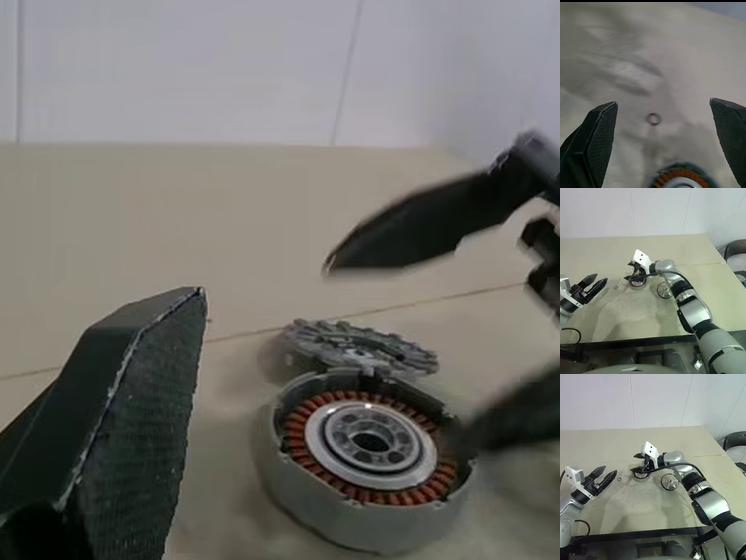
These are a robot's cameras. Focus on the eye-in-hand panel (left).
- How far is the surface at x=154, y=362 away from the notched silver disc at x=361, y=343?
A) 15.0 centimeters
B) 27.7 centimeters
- B
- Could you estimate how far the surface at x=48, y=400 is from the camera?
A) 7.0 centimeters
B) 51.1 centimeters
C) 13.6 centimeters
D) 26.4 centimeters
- A
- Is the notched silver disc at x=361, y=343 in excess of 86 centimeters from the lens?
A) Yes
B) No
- B
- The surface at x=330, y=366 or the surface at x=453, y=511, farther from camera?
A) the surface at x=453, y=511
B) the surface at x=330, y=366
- B
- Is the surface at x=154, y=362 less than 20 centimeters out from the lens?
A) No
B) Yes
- B
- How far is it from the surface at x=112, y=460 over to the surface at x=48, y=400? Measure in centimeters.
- 0.9 centimeters.
